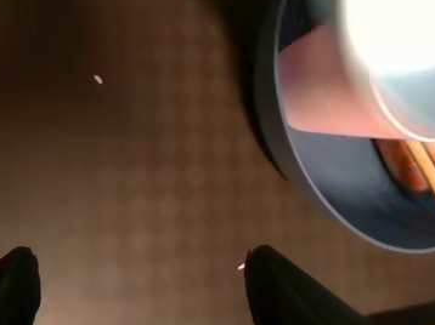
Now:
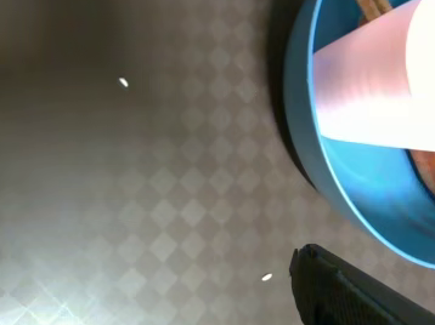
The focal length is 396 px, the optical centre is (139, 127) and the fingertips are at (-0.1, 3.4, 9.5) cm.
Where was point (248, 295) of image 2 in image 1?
[224, 285]
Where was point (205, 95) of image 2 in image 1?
[179, 91]
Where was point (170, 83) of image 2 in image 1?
[143, 80]
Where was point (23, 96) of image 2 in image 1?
out of view
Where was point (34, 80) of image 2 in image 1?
[9, 79]
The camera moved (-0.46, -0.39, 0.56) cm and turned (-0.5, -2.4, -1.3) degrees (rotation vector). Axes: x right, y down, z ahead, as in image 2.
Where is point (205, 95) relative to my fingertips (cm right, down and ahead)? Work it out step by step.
Same point in image 1: (179, 91)
Lens distortion: small
Corrected for the turn = (179, 91) rotated by (0.5, 2.4, 1.3) degrees = (197, 88)
Parallax in x = 197 - 205 = -8 px, too small to triangulate
Estimated depth ≈ 22.6 cm
Right of the camera = (x - centre x) * depth / focal length = (205 - 139) * 22.6 / 396 = 3.8 cm
Down from the camera = (y - centre y) * depth / focal length = (95 - 127) * 22.6 / 396 = -1.8 cm
Offset = (right, down, depth) - fingertips = (3.8, -1.8, 22.6) - (-0.1, 3.4, 9.5) = (3.9, -5.2, 13.1) cm
Between the fingers? no
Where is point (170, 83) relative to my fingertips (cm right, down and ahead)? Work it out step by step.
Same point in image 1: (143, 80)
Lens distortion: small
Corrected for the turn = (143, 80) rotated by (0.5, 2.4, 1.3) degrees = (161, 77)
Parallax in x = 161 - 170 = -9 px, too small to triangulate
Estimated depth ≈ 22.1 cm
Right of the camera = (x - centre x) * depth / focal length = (170 - 139) * 22.1 / 396 = 1.7 cm
Down from the camera = (y - centre y) * depth / focal length = (83 - 127) * 22.1 / 396 = -2.5 cm
Offset = (right, down, depth) - fingertips = (1.7, -2.5, 22.1) - (-0.1, 3.4, 9.5) = (1.8, -5.9, 12.6) cm
Between the fingers? no
